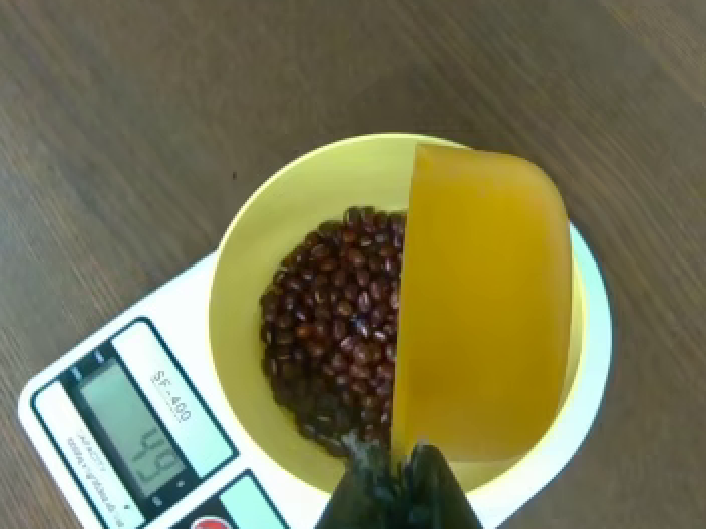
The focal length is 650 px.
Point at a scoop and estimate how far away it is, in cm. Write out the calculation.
Pixel: (486, 235)
Opposite edges: (475, 459), (494, 155)
Span in the image = sqrt((494 - 475)^2 + (459 - 155)^2) = 305 px
Physical span: about 5.6 cm
Distance from the camera = focal length * physical span / span in the image = 650 * 5.6 / 305 = 11.9 cm
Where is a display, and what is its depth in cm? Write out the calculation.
Pixel: (135, 431)
Opposite edges: (96, 374), (164, 482)
Span in the image = sqrt((164 - 96)^2 + (482 - 374)^2) = 128 px
Physical span: about 5.0 cm
Distance from the camera = focal length * physical span / span in the image = 650 * 5.0 / 128 = 25.4 cm
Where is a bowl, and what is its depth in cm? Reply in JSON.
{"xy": [358, 171], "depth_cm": 23.1}
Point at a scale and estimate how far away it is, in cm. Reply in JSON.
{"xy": [197, 515], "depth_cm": 23.8}
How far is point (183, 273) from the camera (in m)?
0.264
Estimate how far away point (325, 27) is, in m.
0.333
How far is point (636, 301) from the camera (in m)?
0.299
